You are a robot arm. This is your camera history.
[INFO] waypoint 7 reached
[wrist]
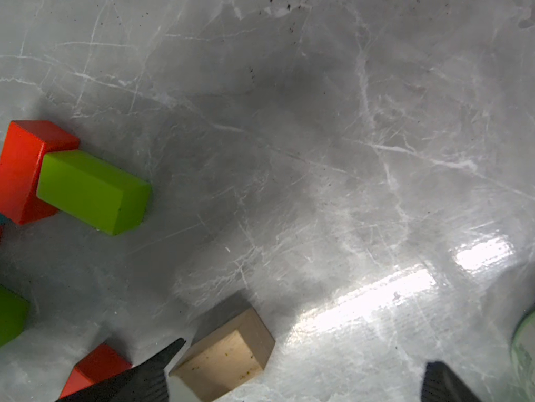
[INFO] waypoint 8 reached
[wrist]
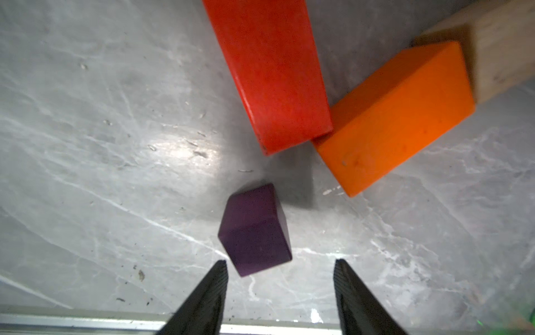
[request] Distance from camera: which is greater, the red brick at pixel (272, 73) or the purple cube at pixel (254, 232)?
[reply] purple cube
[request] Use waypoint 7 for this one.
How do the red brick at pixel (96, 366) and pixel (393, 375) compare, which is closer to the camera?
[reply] pixel (393, 375)
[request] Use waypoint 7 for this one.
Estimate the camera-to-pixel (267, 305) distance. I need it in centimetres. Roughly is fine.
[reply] 24
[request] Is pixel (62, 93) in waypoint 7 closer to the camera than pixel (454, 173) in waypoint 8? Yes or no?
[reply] no
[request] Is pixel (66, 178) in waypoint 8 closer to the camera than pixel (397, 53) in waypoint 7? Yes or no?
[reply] yes
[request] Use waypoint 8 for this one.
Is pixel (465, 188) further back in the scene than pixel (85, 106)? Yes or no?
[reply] yes
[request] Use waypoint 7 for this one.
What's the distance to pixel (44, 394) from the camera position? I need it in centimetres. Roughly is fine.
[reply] 31
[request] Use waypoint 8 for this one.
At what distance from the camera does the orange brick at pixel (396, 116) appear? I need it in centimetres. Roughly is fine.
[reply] 8
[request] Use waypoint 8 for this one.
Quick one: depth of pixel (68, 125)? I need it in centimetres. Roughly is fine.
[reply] 9
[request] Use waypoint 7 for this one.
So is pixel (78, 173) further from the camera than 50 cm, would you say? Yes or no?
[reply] no
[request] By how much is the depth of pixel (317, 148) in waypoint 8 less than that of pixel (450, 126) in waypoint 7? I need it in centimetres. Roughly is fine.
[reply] 12
